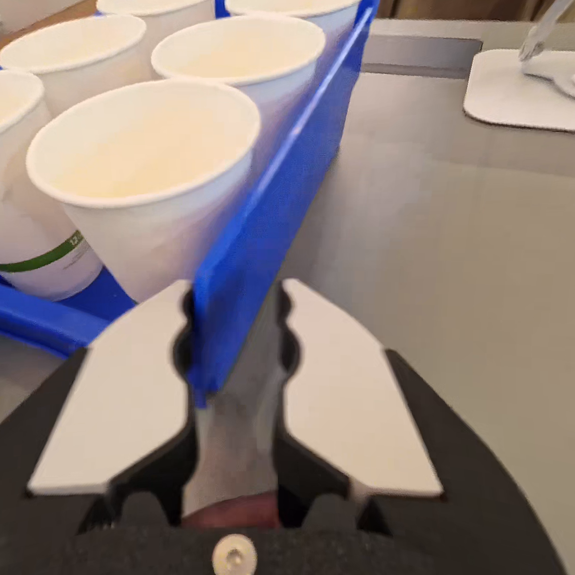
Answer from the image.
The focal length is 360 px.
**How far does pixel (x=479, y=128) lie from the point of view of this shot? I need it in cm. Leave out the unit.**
35.8

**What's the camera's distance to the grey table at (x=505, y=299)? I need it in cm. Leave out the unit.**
22.9

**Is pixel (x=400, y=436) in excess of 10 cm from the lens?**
no

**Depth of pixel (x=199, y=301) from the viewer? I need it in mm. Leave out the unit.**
113

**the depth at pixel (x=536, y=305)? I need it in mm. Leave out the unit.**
227

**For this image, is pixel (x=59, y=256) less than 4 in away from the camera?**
no

